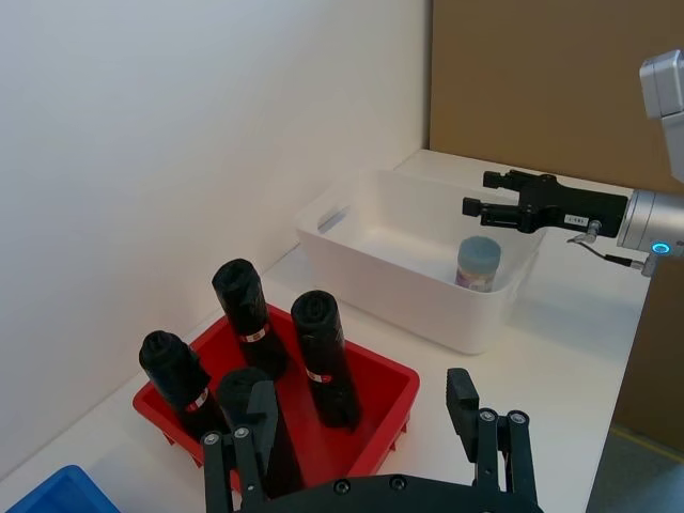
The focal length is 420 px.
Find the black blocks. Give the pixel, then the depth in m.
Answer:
(326, 346), 0.368 m

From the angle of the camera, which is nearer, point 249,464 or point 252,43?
point 249,464

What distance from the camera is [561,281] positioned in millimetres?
607

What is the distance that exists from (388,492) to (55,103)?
16.99 inches

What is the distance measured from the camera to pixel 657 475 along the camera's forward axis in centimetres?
102.4

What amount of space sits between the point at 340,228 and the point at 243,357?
27.3 cm

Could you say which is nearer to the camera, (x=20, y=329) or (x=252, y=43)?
(x=20, y=329)

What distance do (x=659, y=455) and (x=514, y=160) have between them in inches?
33.43

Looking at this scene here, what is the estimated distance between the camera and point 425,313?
50.2 centimetres

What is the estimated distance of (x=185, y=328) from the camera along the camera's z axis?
1.929 feet

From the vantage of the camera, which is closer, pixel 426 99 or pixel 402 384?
pixel 402 384

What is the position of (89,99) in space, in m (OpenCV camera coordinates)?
(-0.247, -0.146, 0.405)

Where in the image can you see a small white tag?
[577,219]

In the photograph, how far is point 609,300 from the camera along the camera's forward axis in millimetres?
569

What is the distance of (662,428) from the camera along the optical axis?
3.381ft

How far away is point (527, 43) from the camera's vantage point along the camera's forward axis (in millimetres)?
783

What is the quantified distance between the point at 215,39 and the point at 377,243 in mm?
381

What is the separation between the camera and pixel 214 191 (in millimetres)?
559

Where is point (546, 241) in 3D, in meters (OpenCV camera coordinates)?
(0.331, -0.016, 0.686)
